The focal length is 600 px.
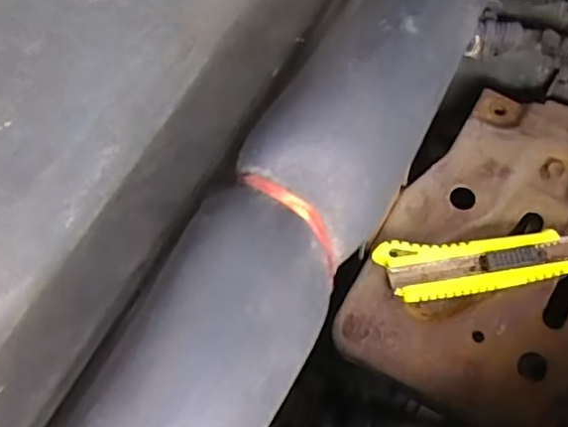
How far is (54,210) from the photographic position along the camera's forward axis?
0.327 feet

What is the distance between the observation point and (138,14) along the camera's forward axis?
114mm

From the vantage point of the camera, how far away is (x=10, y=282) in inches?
3.75

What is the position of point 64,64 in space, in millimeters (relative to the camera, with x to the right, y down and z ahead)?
(-40, -27, 110)

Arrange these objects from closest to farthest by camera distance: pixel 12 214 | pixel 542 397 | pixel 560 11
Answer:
pixel 12 214
pixel 542 397
pixel 560 11

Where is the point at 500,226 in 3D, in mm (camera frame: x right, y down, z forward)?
(147, 9, 401)

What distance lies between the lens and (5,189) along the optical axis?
0.329 ft

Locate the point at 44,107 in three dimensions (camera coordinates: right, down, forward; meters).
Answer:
(-0.042, -0.018, 0.106)

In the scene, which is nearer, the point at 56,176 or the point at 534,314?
the point at 56,176

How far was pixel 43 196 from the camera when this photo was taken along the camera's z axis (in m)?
0.10

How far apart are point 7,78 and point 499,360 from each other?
33.9cm

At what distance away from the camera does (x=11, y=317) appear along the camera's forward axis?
0.09 m

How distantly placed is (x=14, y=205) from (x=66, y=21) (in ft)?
0.12

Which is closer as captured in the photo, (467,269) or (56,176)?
(56,176)

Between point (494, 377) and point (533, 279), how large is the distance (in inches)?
2.61

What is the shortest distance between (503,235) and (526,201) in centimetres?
3.4

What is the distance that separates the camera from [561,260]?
377 millimetres

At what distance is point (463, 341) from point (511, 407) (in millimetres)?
47

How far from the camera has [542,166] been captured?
42.3 centimetres

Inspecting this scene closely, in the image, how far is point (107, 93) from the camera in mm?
108

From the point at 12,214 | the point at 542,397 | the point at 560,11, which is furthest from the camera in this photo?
the point at 560,11

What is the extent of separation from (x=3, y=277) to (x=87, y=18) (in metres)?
0.05

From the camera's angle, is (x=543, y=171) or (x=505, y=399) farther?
(x=543, y=171)
